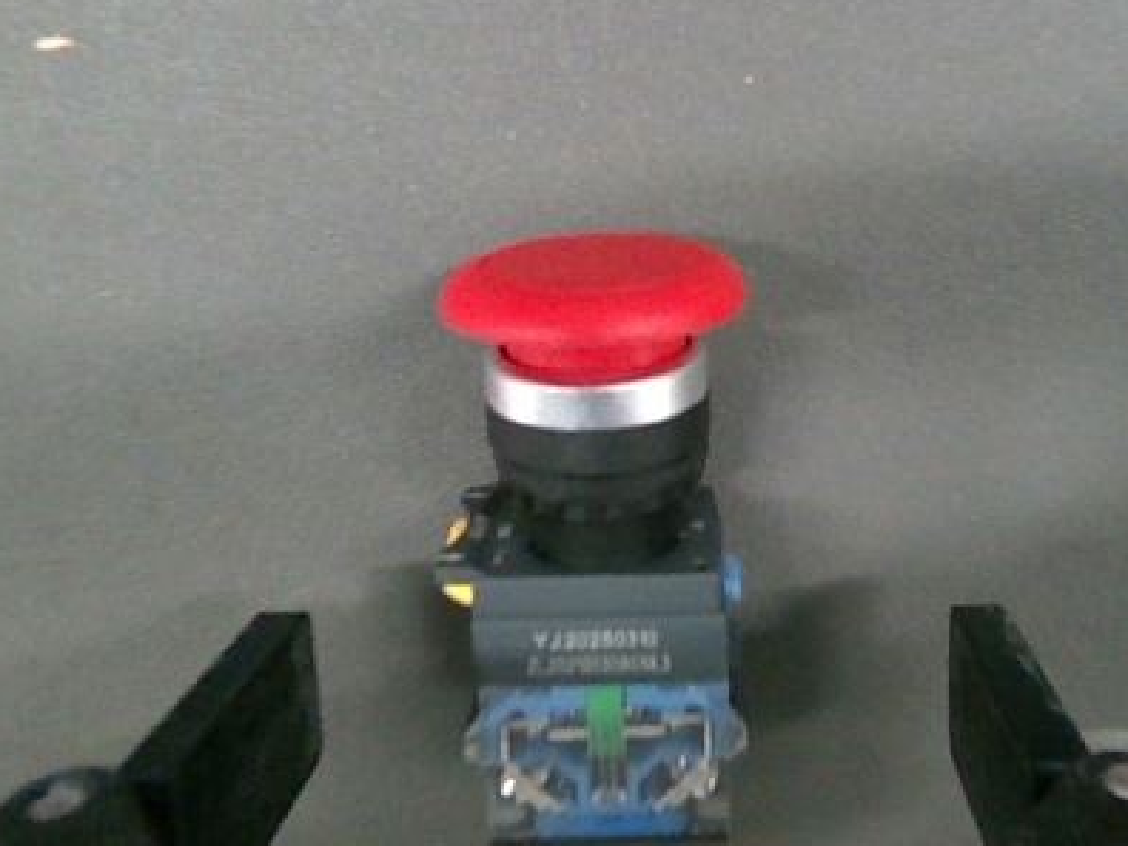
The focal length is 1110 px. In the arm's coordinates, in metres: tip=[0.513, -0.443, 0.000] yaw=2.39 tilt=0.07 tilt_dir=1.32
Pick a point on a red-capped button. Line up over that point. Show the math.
Red-capped button: at (579, 309)
Spot straight below the gripper: (637, 683)
Gap right in the picture ≈ -0.005 m
Gap up in the picture ≈ 0.061 m
Picture right, in the arm's axes = (cos(yaw), sin(yaw)) = (cos(2.39), sin(2.39)) = (-0.731, 0.683)
Picture up, in the arm's axes = (-sin(yaw), cos(yaw)) = (-0.683, -0.731)
Move = gap right · picture right + gap up · picture up = -0.005 · (-0.731, 0.683) + 0.061 · (-0.683, -0.731) = (-0.038, -0.048) m
Goal = tip + move = (0.513, -0.443) + (-0.038, -0.048) = (0.475, -0.491) m
Length of the move = √((-0.038)² + (-0.048)²) = 0.061 m
Lined up before moving (within 0.02 m)? 0.061 ≥ 0.02, so no
